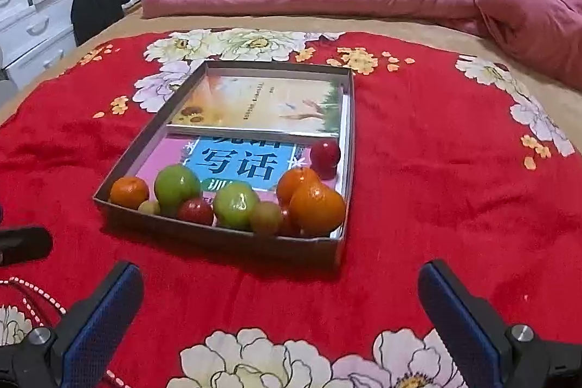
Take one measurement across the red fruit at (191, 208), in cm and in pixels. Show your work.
Actual span: about 2.9 cm
Endpoints: (179, 206), (213, 213)
Apparent span = sqrt((213 - 179)^2 + (213 - 206)^2) = 35 px
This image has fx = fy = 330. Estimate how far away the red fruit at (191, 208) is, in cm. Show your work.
Distance from the camera = focal length * actual span / apparent span = 330 * 2.9 / 35 = 27.3 cm
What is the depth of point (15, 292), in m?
0.221
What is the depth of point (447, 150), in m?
0.340
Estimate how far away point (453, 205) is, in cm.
28.8
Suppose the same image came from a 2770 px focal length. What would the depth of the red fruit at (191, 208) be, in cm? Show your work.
Distance from the camera = focal length * actual span / apparent span = 2770 * 2.9 / 35 = 229.5 cm
